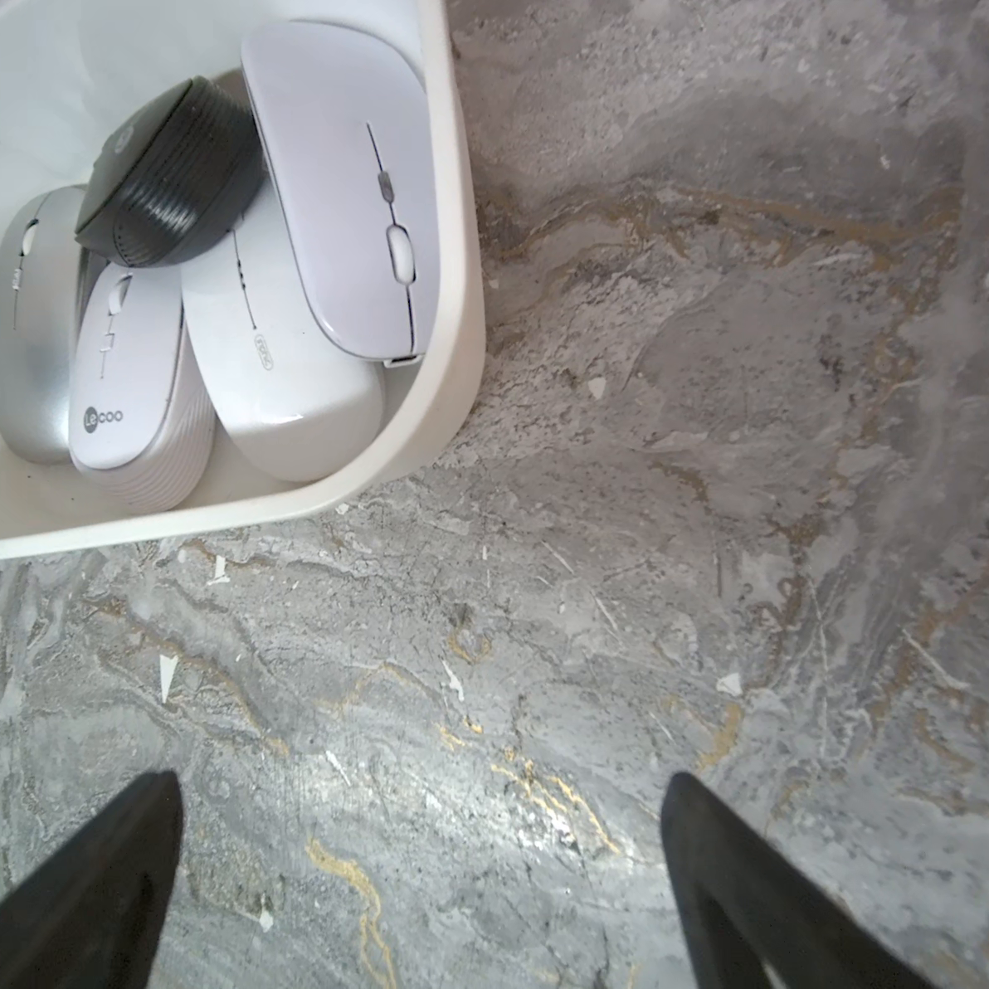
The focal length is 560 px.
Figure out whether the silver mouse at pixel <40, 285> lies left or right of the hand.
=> left
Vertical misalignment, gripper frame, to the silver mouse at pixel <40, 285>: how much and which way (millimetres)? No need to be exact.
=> 52mm up
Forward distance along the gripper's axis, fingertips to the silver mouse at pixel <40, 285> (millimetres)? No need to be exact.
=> 186mm
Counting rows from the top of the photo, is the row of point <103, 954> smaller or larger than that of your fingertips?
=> larger
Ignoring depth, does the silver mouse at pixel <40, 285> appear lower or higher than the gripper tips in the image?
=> higher
